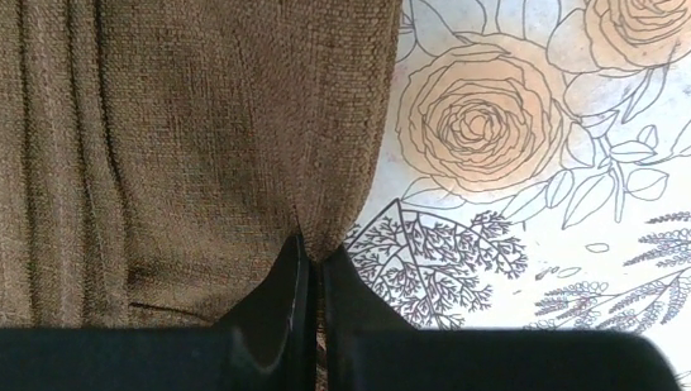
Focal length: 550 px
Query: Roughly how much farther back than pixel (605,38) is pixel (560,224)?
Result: by 26mm
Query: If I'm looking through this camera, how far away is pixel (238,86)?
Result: 126mm from the camera.
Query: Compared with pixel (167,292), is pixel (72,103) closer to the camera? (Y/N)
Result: Y
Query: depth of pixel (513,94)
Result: Somewhere near 122mm.
